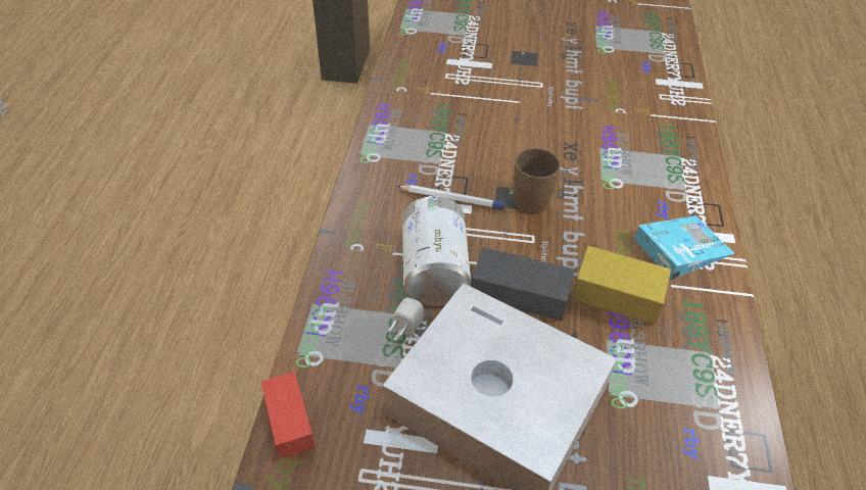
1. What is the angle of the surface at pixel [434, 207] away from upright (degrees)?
90°
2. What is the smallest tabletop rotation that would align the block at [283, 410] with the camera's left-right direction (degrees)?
70°
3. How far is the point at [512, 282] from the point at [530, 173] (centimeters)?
19.1 centimetres
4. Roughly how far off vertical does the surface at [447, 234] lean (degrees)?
70°
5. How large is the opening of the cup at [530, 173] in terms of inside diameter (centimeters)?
5.2 centimetres
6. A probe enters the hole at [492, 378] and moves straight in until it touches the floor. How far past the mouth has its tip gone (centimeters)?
2.3 centimetres
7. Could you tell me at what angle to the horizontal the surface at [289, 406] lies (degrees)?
0°
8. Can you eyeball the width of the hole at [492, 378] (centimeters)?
4.0 centimetres
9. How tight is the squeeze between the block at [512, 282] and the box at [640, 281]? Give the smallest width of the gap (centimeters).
0.5 centimetres
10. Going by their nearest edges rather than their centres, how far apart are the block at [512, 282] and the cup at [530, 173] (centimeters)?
9.9 centimetres
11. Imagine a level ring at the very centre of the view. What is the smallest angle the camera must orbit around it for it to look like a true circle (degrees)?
42°
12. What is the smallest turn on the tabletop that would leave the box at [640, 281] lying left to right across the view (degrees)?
21°
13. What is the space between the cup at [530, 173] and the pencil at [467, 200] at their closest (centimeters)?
1.4 centimetres
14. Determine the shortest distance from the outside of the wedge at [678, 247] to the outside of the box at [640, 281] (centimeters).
2.1 centimetres
